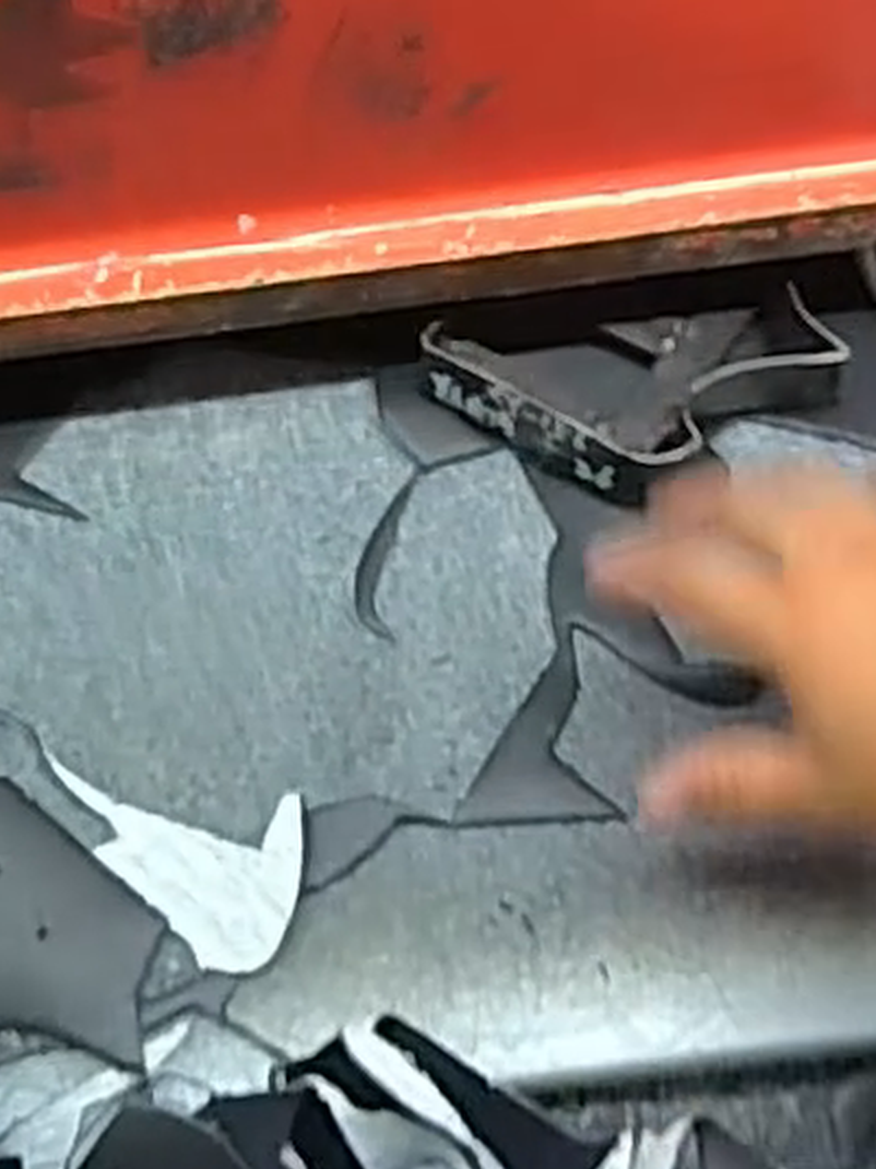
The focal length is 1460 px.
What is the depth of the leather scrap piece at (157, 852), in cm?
48.1
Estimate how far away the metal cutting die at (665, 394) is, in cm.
54.4
